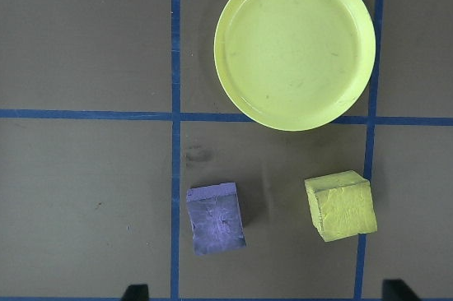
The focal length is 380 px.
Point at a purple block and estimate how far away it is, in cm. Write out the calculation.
Position in the image: (212, 206)
Opposite edges: (210, 186), (220, 251)
Apparent span = sqrt((220 - 210)^2 + (251 - 186)^2) = 66 px
Actual span ≈ 7.5 cm
Depth = focal length * actual span / apparent span = 380 * 7.5 / 66 = 43.2 cm
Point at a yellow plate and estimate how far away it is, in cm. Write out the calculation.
Position in the image: (295, 37)
Opposite edges: (214, 47), (375, 47)
Apparent span = 375 - 214 = 161 px
Actual span ≈ 18.4 cm
Depth = focal length * actual span / apparent span = 380 * 18.4 / 161 = 43.4 cm
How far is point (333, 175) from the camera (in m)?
0.465
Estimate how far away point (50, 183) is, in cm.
46.4
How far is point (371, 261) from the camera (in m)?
0.492
